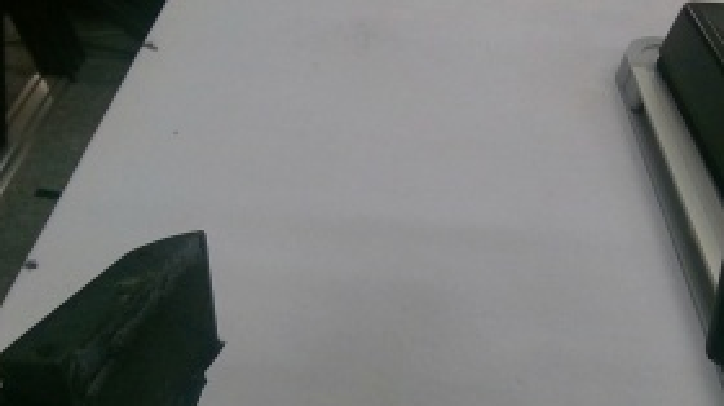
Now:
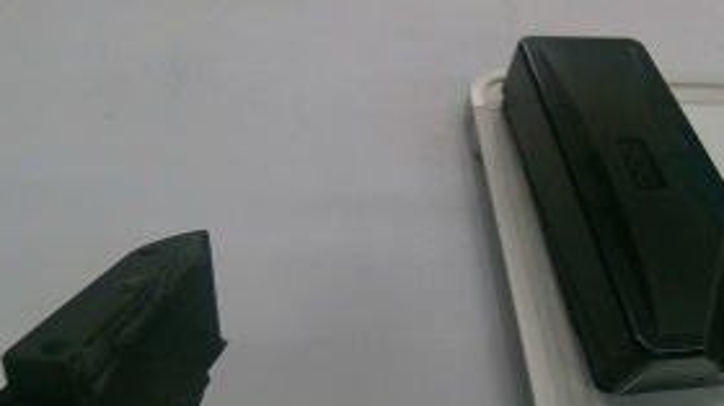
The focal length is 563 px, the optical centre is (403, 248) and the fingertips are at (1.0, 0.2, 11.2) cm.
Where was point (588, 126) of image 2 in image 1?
out of view
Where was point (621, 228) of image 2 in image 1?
out of view
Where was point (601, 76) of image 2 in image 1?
out of view
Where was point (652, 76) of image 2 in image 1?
out of view
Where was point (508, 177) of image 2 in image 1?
[669, 121]
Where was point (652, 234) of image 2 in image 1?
out of view
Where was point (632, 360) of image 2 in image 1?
out of view
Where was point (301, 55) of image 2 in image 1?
[466, 24]
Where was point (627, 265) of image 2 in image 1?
out of view
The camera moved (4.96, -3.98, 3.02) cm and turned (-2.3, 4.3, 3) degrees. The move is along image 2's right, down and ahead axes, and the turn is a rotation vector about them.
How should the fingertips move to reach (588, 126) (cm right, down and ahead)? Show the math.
Same point in image 1: out of view, so can't triangulate
Depth ≈ 17.6 cm
Right of the camera = (x − centre x) × depth / focal length = (588 − 403) × 17.6 / 563 = 5.8 cm
Down from the camera = (y − centre y) × depth / focal length = (126 − 248) × 17.6 / 563 = -3.8 cm
From the fingertips = (right, down, depth) − fingertips = (5.8, -3.8, 17.6) − (1.0, 0.2, 11.2) = (4.8, -4.0, 6.4) cm
Would the fingertips close on that exact spot? no
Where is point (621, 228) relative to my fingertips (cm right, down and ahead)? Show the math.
Same point in image 1: out of view, so can't triangulate
Depth ≈ 15.4 cm
Right of the camera = (x − centre x) × depth / focal length = (621 − 403) × 15.4 / 563 = 6.0 cm
Down from the camera = (y − centre y) × depth / focal length = (228 − 248) × 15.4 / 563 = -0.5 cm
From the fingertips = (right, down, depth) − fingertips = (6.0, -0.5, 15.4) − (1.0, 0.2, 11.2) = (5.0, -0.7, 4.2) cm
Would the fingertips close on that exact spot? no
